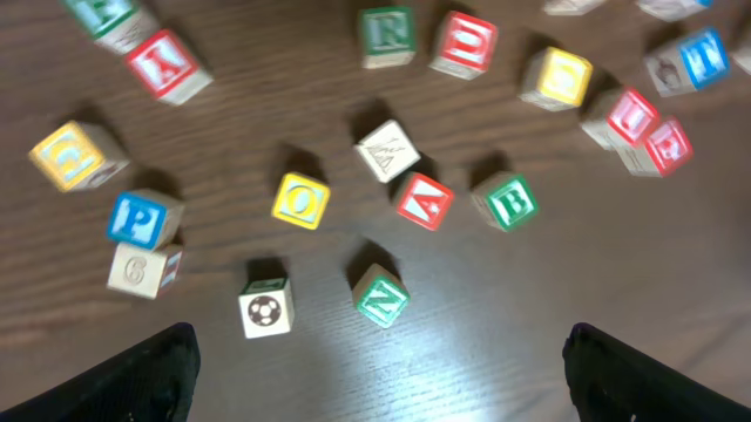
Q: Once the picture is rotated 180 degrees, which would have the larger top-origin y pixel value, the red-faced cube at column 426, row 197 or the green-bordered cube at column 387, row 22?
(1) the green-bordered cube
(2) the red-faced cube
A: 1
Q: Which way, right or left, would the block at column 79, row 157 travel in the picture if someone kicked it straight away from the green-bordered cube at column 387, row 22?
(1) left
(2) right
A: 1
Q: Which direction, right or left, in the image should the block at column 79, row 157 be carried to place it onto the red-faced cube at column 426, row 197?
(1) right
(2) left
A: 1
